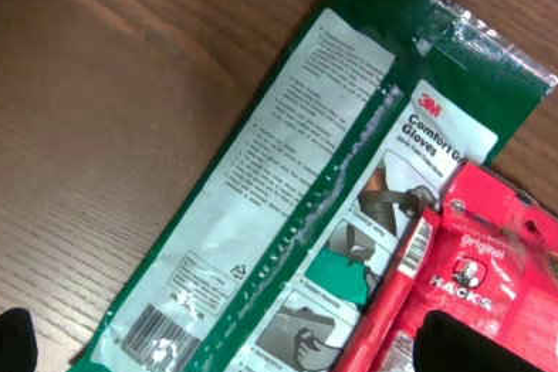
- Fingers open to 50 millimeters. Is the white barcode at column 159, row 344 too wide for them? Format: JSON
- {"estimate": false}
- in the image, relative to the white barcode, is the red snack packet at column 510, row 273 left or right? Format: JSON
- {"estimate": "right"}
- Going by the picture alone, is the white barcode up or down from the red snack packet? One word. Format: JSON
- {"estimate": "down"}
